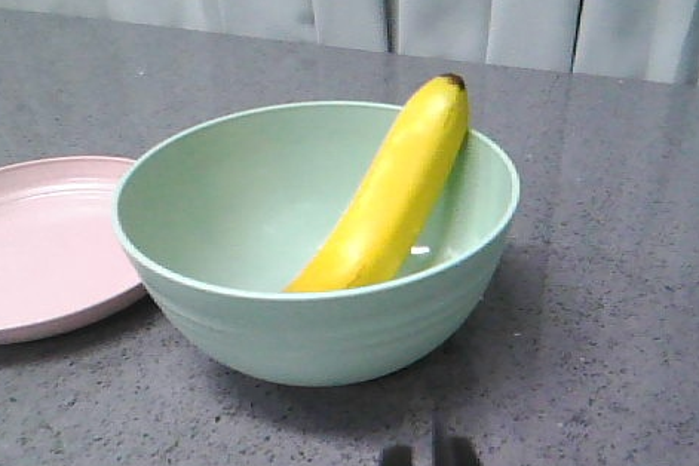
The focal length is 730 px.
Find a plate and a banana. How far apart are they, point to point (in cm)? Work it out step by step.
Plate: at (20, 250), depth: about 47.8 cm
Banana: at (386, 189), depth: about 38.6 cm
Difference in the image plane: about 24.2 cm
Depth difference = 47.8 - 38.6 = 9.2 cm
Distance = sqrt(difference in the image plane^2 + depth difference^2) = sqrt(24.2^2 + 9.2^2) = 25.9 cm
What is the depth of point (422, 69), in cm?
75.1
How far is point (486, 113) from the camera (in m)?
0.66
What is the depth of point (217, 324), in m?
0.31
